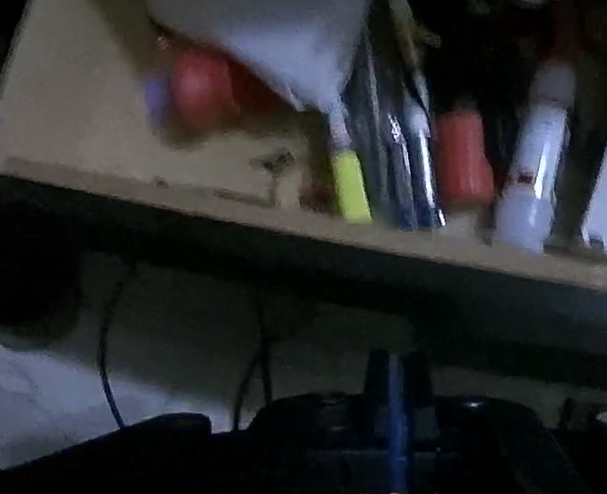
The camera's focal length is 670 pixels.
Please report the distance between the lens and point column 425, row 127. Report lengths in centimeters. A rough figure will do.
About 26 cm
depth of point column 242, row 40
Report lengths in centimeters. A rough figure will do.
About 26 cm
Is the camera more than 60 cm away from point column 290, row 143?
No
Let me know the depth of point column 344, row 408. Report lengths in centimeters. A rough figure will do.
About 10 cm
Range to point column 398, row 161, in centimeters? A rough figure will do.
About 26 cm
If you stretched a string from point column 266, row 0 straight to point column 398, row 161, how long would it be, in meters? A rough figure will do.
About 0.08 m
